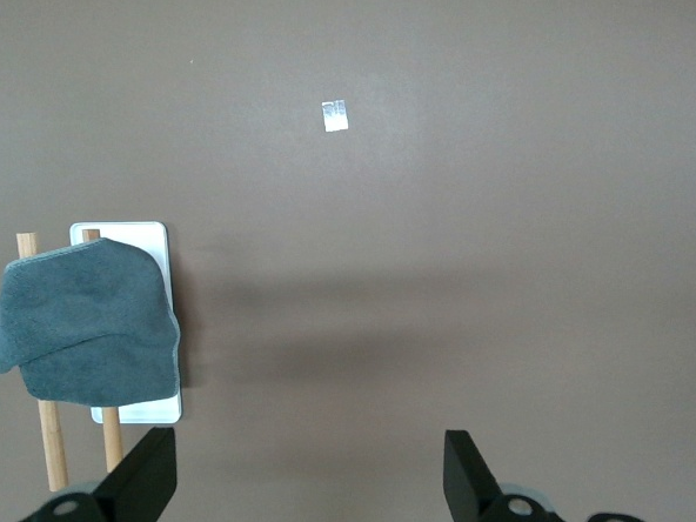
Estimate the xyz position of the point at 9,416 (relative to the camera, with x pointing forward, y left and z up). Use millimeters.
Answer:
(546, 415, -191)

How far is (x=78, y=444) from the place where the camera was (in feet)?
1.811

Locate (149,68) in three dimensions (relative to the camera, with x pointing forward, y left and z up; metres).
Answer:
(0.479, 0.210, 0.204)

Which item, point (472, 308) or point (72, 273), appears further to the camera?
point (472, 308)

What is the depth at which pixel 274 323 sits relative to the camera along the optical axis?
0.527m

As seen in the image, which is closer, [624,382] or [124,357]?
[124,357]

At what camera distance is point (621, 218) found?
507 millimetres

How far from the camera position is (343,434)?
0.550 m

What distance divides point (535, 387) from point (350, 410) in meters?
0.221

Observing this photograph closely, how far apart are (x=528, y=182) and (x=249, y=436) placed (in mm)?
439

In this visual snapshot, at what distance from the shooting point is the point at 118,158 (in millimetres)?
494

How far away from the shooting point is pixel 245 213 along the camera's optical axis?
0.505m

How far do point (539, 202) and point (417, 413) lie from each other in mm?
281

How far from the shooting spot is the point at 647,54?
18.81 inches

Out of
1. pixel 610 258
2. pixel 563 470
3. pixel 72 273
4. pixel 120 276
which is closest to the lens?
pixel 72 273

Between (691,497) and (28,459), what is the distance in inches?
32.54

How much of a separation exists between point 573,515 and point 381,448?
0.852 ft

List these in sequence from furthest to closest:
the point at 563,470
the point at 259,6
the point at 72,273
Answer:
the point at 563,470 → the point at 259,6 → the point at 72,273

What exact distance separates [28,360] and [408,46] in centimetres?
45.8

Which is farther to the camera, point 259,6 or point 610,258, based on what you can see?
point 610,258

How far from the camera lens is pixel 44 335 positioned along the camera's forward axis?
0.365 metres

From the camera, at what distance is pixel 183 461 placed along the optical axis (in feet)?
1.825

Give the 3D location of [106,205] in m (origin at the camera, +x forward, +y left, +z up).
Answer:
(0.503, 0.270, 0.062)
